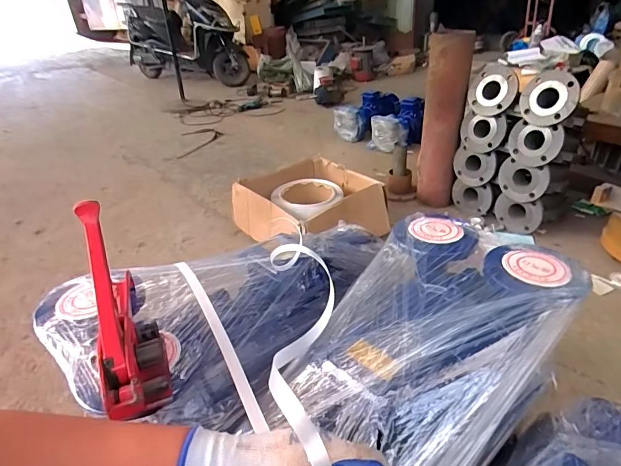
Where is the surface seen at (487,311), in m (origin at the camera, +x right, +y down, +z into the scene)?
(0.256, 0.113, 0.589)

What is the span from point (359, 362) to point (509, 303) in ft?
0.800

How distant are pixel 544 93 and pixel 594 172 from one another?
830 mm

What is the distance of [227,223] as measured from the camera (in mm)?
1846

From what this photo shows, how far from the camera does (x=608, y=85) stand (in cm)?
189.0

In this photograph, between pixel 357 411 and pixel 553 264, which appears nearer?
pixel 357 411

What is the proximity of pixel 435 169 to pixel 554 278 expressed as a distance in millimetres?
1251

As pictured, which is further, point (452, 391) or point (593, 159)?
point (593, 159)

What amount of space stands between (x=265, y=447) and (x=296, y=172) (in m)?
1.495

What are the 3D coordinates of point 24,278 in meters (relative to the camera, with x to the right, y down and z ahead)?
(-1.112, 0.177, 1.581)

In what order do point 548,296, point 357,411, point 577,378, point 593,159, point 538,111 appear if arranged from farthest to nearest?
point 593,159 > point 538,111 > point 577,378 > point 548,296 > point 357,411

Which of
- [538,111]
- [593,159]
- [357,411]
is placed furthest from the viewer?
[593,159]

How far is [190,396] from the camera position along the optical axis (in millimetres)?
564

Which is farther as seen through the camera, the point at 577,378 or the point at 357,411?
the point at 577,378

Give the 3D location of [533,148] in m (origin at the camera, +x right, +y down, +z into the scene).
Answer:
(0.797, -0.303, 1.456)

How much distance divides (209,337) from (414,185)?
1.587m

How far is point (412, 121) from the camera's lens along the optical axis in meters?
2.462

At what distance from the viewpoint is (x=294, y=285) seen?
716 mm

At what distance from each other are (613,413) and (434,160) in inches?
52.80

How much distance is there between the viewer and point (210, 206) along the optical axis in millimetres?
2071

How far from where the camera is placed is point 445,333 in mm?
560

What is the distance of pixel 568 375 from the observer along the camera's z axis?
1.035 meters

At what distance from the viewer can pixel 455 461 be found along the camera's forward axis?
0.497m
